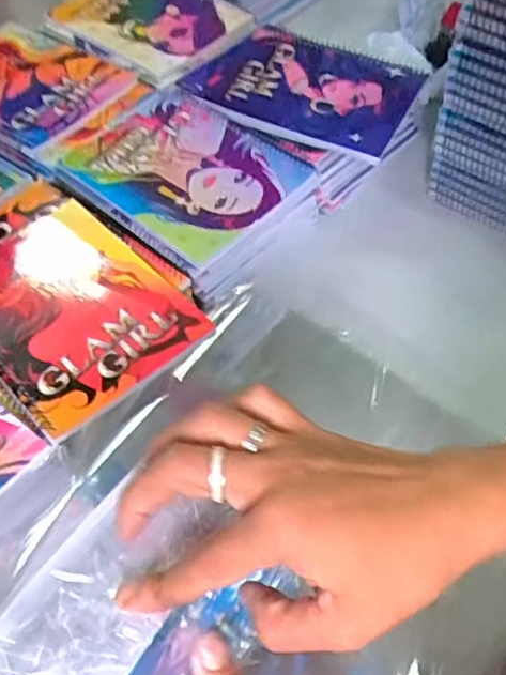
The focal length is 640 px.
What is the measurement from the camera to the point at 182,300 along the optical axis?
0.52m

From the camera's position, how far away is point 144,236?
57.1cm

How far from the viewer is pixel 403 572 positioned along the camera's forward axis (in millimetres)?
229

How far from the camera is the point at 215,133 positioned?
63.5 cm

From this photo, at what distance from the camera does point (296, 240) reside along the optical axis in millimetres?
600

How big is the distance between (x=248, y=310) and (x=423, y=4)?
462 millimetres

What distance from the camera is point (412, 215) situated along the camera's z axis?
2.156 feet

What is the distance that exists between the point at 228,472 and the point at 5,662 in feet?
0.38

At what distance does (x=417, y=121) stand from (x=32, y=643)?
62.8 cm

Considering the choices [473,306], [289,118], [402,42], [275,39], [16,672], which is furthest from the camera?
[402,42]

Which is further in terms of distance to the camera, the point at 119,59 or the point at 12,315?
the point at 119,59

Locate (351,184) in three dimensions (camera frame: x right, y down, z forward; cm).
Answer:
(9.9, -15.1, 65.1)

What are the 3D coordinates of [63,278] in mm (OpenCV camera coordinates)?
(-154, -47, 539)

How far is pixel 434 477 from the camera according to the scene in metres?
0.25

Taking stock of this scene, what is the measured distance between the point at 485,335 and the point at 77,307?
34.7 cm

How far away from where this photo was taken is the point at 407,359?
548 millimetres

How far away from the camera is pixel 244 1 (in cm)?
84.9

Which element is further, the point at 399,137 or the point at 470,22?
the point at 399,137

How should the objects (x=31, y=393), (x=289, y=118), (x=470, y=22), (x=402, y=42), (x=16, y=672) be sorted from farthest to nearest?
(x=402, y=42) → (x=289, y=118) → (x=470, y=22) → (x=31, y=393) → (x=16, y=672)

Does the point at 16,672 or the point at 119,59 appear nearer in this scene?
the point at 16,672

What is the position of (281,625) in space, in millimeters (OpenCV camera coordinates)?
(11, 108, 234)

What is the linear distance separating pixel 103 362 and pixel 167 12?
49.3 cm

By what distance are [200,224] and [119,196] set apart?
0.09m
